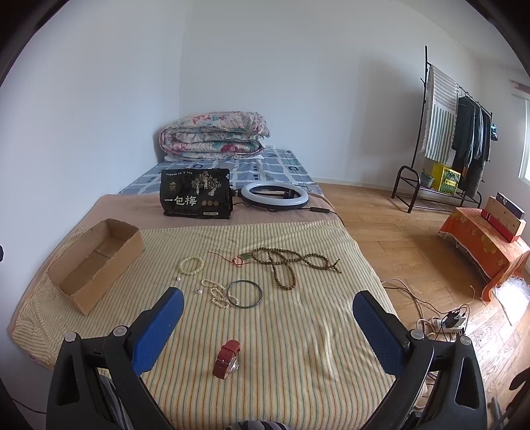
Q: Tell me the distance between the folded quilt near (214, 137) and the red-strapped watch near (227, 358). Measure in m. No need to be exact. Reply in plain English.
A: Around 1.30 m, point to point.
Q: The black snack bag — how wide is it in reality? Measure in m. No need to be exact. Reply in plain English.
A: I'd put it at 0.15 m.
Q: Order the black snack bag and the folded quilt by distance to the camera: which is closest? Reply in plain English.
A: The black snack bag is closest.
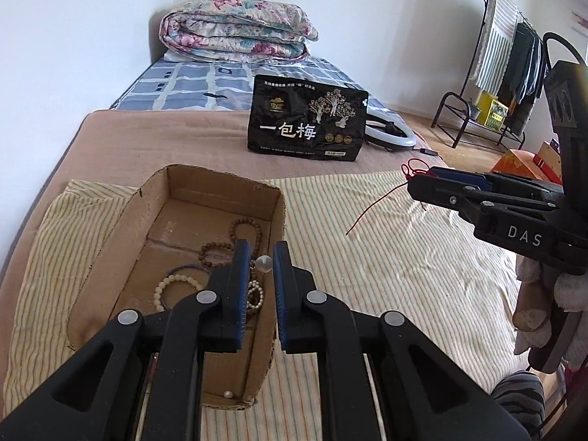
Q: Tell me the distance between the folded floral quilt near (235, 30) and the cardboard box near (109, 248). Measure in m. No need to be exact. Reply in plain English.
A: Around 1.10 m, point to point.
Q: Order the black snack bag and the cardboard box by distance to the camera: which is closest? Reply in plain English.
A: The cardboard box is closest.
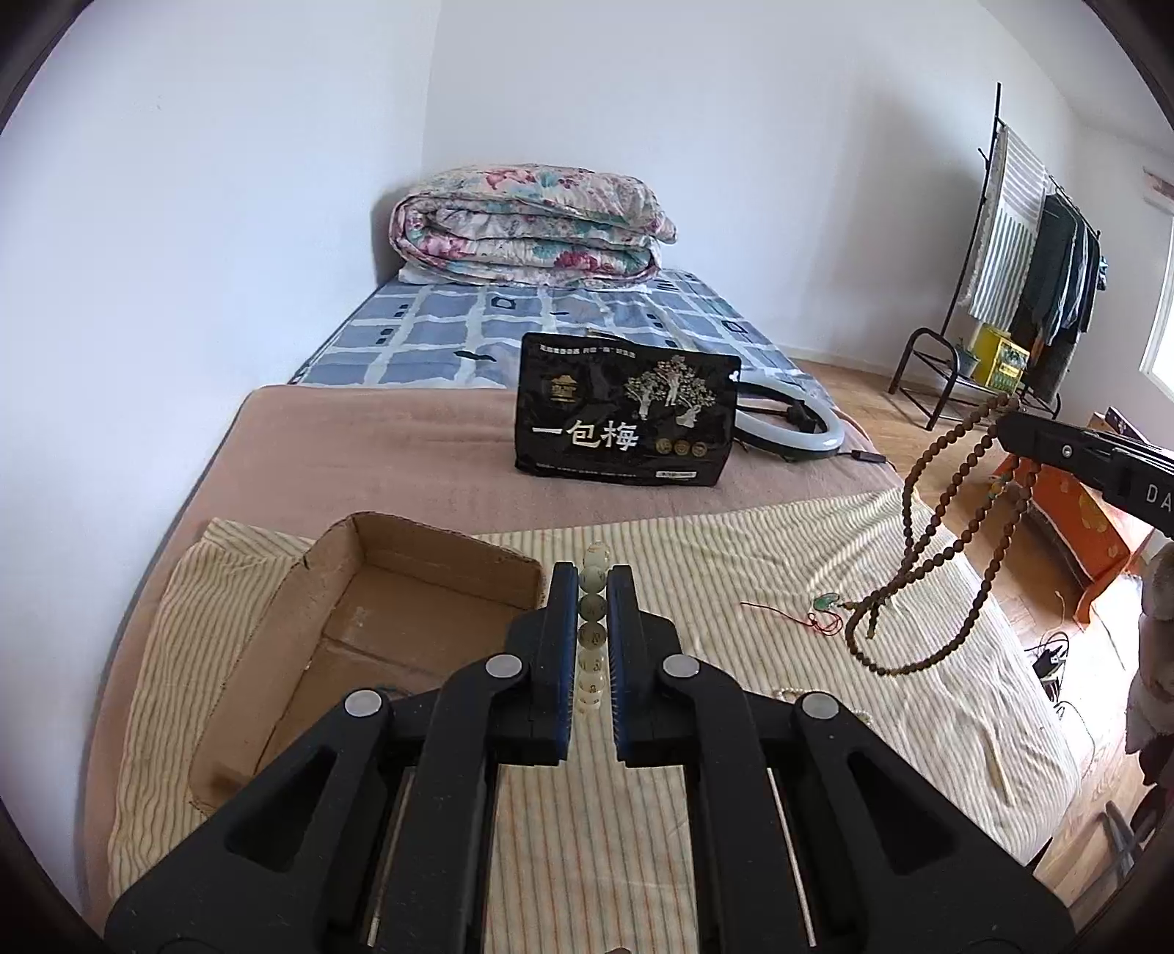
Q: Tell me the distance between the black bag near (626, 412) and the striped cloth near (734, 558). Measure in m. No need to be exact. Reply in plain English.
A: Around 0.19 m, point to point.
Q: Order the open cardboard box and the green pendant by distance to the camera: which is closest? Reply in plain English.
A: The open cardboard box is closest.
